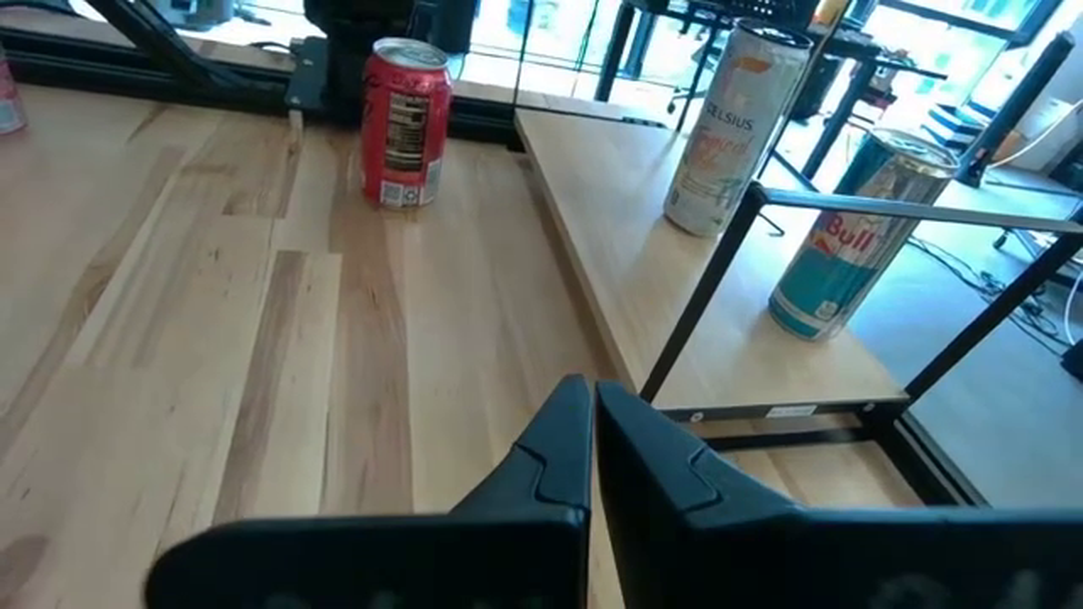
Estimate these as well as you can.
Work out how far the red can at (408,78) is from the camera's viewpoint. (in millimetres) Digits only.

387

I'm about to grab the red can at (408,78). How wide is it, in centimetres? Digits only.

6.1

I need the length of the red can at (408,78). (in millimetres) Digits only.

127

